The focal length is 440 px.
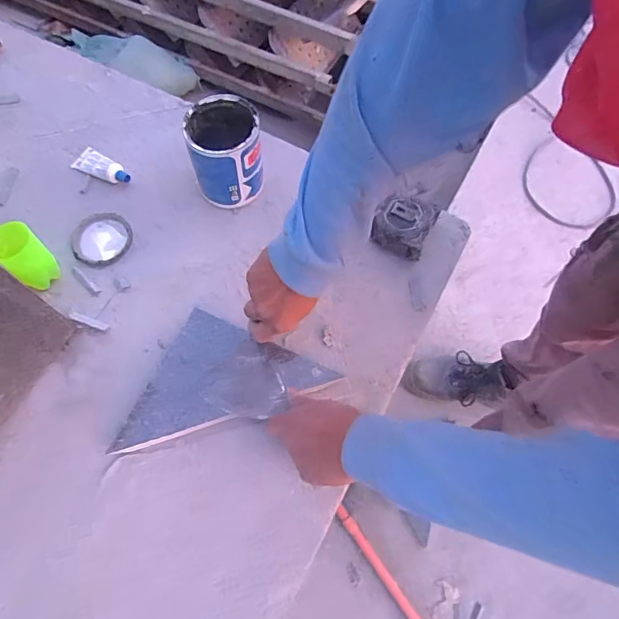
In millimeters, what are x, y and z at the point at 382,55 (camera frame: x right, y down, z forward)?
(48, -173, 306)

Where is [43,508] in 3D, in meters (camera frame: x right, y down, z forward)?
(-0.317, 0.237, 0.497)

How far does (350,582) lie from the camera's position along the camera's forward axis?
99.5 centimetres

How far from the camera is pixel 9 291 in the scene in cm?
43.4

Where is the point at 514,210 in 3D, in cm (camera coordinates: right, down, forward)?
(59.5, -29.3, 137.9)

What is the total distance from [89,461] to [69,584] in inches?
5.16

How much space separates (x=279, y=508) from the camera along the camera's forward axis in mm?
518

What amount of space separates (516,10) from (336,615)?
107.3cm

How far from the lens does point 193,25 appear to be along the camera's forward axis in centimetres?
157.4

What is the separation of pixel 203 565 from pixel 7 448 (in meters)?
0.281

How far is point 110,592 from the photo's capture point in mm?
477

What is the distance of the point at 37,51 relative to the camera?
78.2 centimetres

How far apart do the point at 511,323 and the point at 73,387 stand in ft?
3.548

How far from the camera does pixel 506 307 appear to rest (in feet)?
4.125

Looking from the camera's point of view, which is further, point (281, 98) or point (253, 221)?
point (281, 98)

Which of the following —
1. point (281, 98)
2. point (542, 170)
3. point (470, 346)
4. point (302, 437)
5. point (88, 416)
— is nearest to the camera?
point (302, 437)

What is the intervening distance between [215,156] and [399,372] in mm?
363

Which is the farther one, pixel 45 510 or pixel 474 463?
pixel 45 510

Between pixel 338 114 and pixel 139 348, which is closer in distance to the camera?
pixel 338 114

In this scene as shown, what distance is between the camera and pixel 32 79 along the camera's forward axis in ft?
2.483

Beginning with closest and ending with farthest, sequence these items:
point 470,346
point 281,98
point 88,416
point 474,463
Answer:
point 474,463
point 88,416
point 470,346
point 281,98

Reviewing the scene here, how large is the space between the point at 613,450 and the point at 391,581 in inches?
35.43

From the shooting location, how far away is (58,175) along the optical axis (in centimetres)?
68.5
